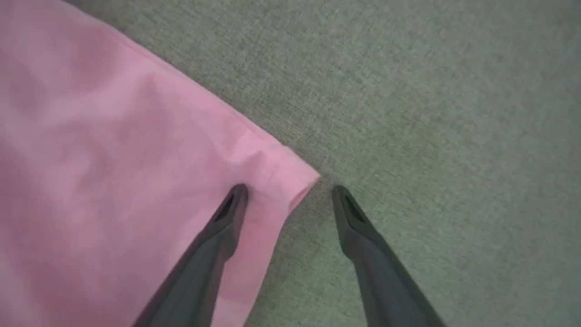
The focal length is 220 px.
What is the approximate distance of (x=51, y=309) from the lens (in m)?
0.094

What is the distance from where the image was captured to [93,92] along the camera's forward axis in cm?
8.7

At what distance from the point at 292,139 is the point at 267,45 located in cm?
4.2

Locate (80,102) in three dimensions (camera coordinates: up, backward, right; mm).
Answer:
(24, -87, -83)

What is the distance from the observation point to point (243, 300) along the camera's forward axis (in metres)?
0.106

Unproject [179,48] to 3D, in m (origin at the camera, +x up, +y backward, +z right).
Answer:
(0.047, -0.091, -0.045)

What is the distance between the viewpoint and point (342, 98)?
0.337 ft

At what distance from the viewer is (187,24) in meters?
0.091

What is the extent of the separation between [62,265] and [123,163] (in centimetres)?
5.5

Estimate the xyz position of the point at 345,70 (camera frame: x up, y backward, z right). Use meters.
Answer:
(0.042, -0.102, 0.026)

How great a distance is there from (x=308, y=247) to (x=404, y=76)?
94 millimetres

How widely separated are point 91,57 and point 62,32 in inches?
0.58

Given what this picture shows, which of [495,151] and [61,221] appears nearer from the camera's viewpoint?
[61,221]

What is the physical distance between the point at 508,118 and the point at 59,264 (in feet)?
0.769

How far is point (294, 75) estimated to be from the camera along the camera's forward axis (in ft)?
0.325

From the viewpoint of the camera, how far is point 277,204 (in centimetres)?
9.9

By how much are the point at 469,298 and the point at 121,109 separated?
200 millimetres

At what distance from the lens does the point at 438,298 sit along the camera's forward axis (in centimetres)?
11.9

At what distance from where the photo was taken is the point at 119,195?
95 millimetres

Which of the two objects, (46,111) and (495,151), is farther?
(495,151)
